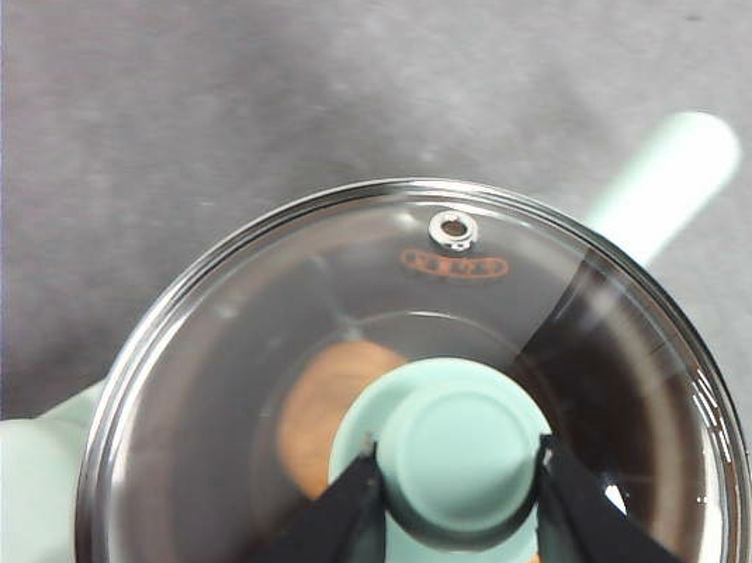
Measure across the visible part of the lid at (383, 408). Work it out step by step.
Real span ~ 16.1 cm
Endpoints: (97, 408), (731, 408)
Span in pixels = 731 - 97 = 634 px
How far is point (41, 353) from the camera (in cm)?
30.2
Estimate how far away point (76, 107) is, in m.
0.33
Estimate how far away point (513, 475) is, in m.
0.11
